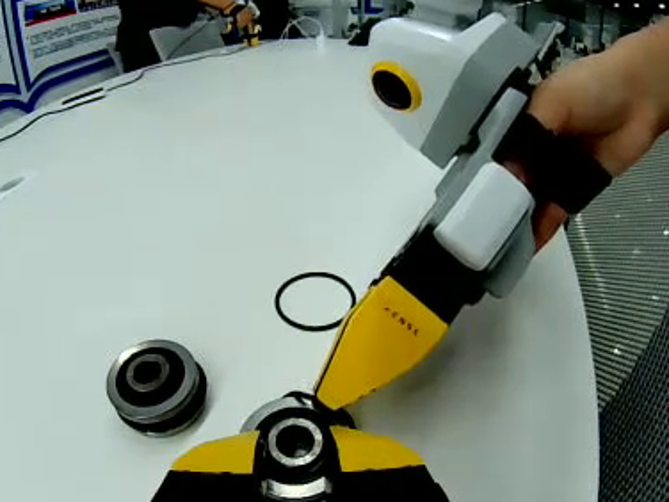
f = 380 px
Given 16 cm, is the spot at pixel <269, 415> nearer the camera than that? yes
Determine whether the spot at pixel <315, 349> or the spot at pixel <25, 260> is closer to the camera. the spot at pixel <315, 349>
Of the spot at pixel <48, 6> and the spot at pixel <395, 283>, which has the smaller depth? the spot at pixel <395, 283>
